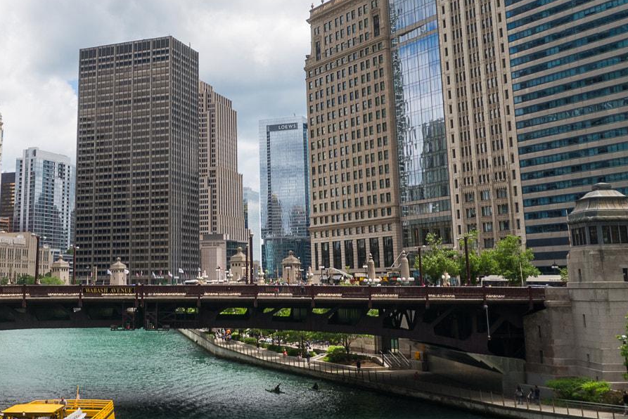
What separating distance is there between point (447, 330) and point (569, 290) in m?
11.1

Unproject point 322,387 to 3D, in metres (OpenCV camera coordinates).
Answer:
(0.26, 17.94, 83.20)

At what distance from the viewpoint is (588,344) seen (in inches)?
2558

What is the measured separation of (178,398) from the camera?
7469cm

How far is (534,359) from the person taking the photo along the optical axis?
228 ft

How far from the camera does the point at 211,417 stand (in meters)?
64.9

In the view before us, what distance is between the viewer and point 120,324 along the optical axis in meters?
63.3

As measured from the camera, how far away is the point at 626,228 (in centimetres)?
6544

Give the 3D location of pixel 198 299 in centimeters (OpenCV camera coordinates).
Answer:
(-949, 704, 6225)

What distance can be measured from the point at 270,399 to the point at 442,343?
58.1 feet

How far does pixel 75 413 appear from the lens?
42.1 m

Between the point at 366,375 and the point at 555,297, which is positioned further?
the point at 366,375

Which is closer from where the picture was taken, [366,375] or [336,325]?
[336,325]

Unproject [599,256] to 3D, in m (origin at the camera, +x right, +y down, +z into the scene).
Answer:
(21.47, 3.24, 64.96)

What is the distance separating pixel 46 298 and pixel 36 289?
5.84 feet

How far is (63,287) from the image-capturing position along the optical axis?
62807 millimetres

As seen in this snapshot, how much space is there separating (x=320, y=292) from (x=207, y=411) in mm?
14664

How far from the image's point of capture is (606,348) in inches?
2511

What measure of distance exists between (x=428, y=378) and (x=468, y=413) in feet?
45.8

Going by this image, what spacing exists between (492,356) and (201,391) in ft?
93.7

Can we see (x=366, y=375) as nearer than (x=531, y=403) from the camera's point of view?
No
